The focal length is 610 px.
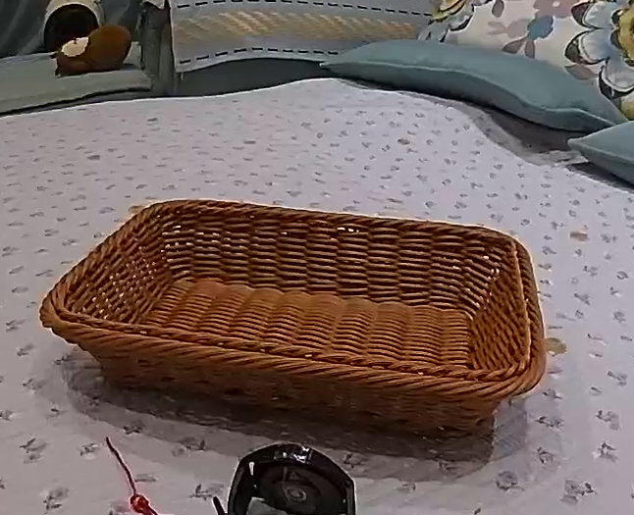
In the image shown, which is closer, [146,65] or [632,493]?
[632,493]

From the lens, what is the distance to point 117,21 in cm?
222.0

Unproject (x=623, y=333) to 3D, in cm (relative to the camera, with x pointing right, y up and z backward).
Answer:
(26.0, -6.1, -46.4)

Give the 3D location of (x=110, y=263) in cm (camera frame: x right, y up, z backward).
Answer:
(-14.2, 0.0, -39.6)

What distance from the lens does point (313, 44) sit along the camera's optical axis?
4.340 ft

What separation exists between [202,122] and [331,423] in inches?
28.79

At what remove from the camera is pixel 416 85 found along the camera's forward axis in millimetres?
1105

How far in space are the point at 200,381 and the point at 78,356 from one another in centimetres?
10.8

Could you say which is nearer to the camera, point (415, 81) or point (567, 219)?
point (567, 219)

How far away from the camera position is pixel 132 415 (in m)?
0.332

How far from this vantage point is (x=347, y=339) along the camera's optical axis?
0.383 m

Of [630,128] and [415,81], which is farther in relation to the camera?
[415,81]

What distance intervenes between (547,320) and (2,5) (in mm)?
2313

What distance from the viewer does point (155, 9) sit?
4.586 ft

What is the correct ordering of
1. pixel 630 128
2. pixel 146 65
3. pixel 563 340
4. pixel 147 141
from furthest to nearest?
pixel 146 65, pixel 147 141, pixel 630 128, pixel 563 340

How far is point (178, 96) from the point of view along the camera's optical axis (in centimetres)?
125.5

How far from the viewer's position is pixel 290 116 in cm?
100.3

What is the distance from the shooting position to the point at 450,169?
2.648 feet

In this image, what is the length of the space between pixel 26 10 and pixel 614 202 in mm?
2214

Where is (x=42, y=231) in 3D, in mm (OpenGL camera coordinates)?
(-280, 34, -568)

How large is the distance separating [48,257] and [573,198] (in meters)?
0.599

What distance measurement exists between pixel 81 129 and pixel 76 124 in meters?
0.052

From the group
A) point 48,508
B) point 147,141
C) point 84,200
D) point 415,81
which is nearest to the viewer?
point 48,508
